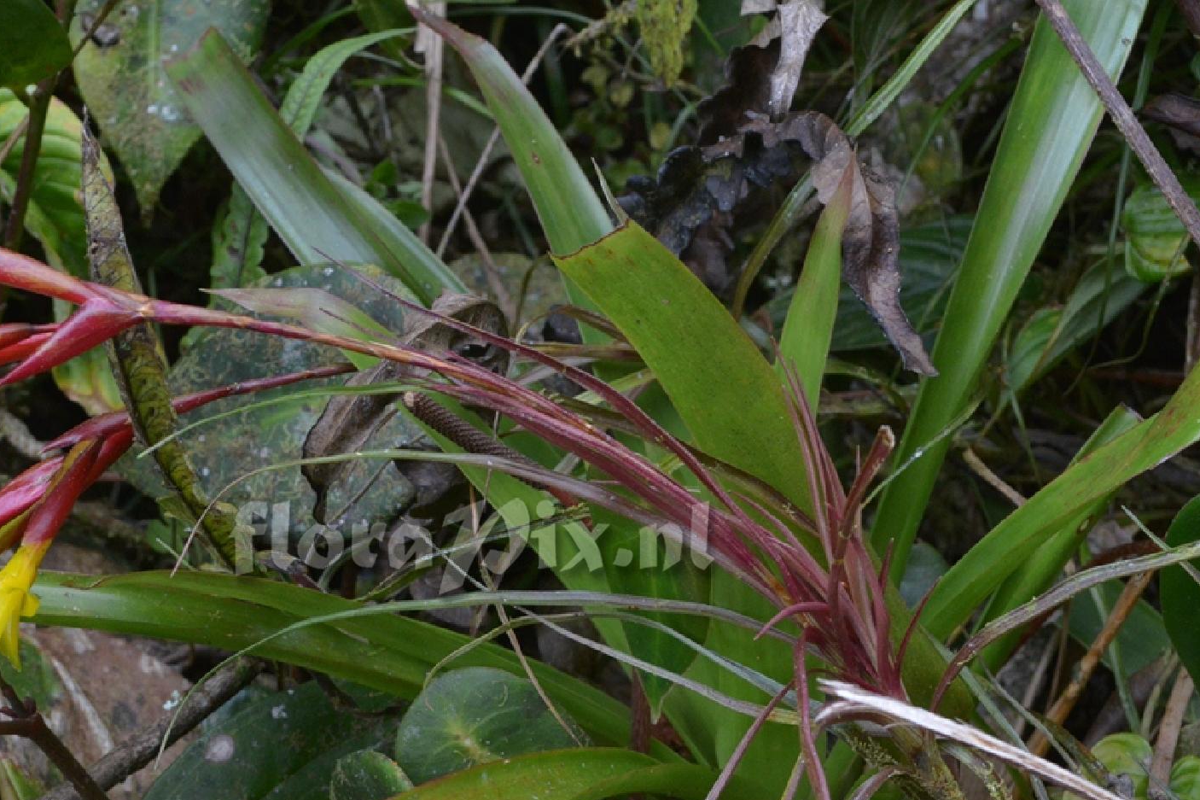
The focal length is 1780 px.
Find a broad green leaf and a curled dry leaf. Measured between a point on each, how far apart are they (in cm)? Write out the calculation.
Broad green leaf: pixel (162, 620), depth ≈ 42.4 cm
Curled dry leaf: pixel (751, 181), depth ≈ 48.4 cm
Offset in the image plane ≈ 19.0 cm
Depth offset = 48.4 - 42.4 = 6.0 cm
Straight-line distance = √(offset in the image plane² + depth offset²) = √(19.0² + 6.0²) = 19.9 cm
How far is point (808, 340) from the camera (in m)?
0.440
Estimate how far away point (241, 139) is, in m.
0.510
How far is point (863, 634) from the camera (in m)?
0.366
